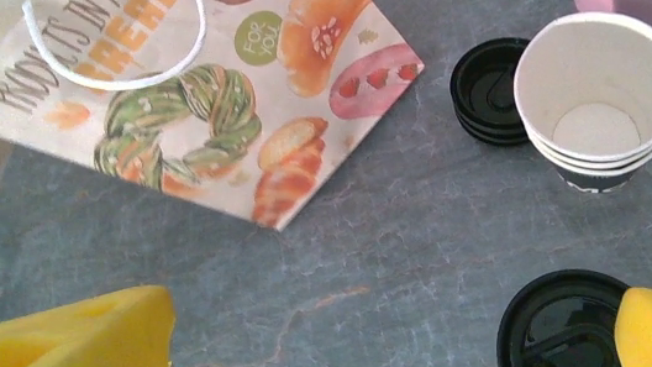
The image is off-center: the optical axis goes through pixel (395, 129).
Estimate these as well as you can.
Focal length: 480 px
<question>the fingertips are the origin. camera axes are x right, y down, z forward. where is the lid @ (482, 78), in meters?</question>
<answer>(0.074, -0.079, 0.322)</answer>
